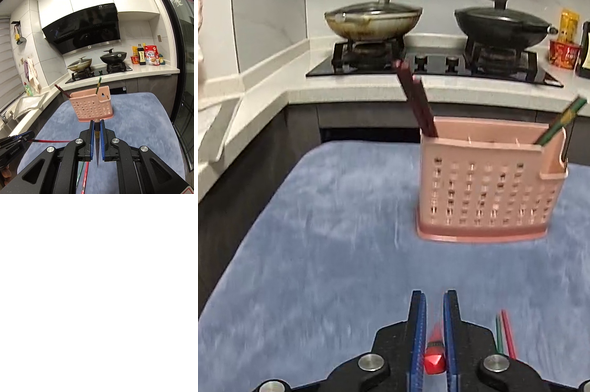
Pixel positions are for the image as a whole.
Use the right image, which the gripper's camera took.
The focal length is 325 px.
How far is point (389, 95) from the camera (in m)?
0.775
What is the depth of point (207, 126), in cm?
53.4
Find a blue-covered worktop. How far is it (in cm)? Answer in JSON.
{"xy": [307, 253], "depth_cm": 39.1}
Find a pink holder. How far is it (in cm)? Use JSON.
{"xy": [488, 185], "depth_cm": 37.4}
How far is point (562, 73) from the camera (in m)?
1.025
